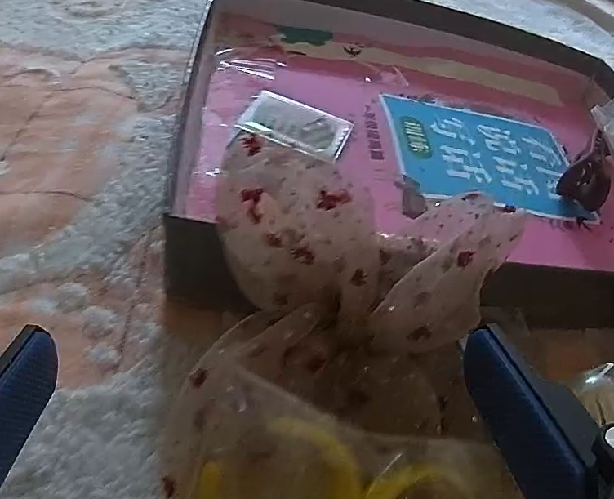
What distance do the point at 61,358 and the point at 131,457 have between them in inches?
1.46

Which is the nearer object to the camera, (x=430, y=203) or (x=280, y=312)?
(x=280, y=312)

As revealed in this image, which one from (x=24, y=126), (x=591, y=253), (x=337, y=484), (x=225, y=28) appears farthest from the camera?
(x=225, y=28)

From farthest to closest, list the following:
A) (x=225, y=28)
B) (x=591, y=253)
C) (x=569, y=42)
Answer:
(x=569, y=42), (x=225, y=28), (x=591, y=253)

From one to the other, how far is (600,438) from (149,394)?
11.4cm

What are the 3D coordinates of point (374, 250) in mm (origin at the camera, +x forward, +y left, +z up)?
(121, -16, 0)

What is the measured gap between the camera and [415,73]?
300mm

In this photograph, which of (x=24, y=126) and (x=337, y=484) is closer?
(x=337, y=484)

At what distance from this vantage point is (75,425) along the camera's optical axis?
4.78 inches

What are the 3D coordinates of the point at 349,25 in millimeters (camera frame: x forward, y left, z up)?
(309, -30, 147)

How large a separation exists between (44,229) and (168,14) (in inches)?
7.96

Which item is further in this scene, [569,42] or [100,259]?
[569,42]

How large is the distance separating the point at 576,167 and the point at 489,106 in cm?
8.7

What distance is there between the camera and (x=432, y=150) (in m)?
0.241

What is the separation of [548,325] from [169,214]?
5.81 inches

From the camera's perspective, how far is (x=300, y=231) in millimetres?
114

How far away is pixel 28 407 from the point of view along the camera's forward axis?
0.090 m

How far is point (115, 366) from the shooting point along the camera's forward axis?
0.138m

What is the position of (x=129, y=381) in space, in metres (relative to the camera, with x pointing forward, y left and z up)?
(0.136, 0.050, -0.039)

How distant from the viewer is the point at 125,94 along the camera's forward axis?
230 millimetres

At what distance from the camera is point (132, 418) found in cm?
12.8

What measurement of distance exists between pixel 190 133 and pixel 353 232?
0.091m

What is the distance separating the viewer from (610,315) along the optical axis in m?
0.183
